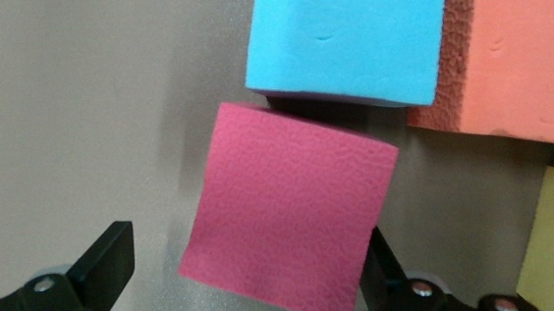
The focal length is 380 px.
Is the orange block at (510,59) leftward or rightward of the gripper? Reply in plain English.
To center on the orange block at (510,59), the arm must translate right.
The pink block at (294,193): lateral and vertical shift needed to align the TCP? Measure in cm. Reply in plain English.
Aligning the claw with the pink block at (294,193) in the gripper frame takes 1.8 centimetres to the right and 3.6 centimetres up.
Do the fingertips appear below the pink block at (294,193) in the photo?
Yes.
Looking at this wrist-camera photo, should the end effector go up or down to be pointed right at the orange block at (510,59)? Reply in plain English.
In the gripper's camera frame, the direction toward the orange block at (510,59) is up.
